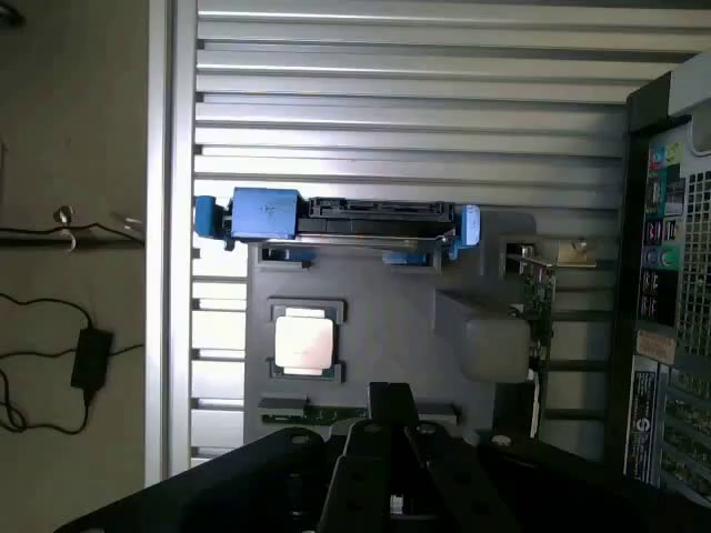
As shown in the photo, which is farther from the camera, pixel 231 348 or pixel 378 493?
pixel 231 348

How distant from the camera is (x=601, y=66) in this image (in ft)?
1.085

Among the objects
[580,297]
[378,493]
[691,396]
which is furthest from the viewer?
[580,297]

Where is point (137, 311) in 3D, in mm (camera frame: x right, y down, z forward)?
(-607, 111, 1214)

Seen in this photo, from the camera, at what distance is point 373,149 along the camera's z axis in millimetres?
336

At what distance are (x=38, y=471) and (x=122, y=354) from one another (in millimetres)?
440

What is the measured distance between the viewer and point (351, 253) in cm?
32.5

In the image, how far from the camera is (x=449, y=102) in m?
0.335

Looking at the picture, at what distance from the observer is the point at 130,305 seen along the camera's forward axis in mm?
1214

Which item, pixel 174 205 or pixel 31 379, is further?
pixel 31 379

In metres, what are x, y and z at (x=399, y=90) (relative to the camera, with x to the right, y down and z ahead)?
(0.034, -0.140, 0.335)

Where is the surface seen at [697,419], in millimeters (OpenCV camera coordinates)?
(222, 96, 280)

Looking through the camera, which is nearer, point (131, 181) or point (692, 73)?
point (692, 73)

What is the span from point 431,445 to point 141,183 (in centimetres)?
128.0

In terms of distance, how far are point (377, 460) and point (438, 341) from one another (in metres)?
0.247

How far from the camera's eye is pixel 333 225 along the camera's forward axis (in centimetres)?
18.3

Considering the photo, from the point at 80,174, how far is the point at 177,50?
1.070 metres

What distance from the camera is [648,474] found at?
318mm

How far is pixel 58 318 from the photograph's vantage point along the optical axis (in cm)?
122.7

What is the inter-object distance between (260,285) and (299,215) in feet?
0.524

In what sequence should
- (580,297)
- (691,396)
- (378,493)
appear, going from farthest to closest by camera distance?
(580,297), (691,396), (378,493)

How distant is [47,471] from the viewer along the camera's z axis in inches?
49.52

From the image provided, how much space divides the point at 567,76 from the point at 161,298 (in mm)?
358
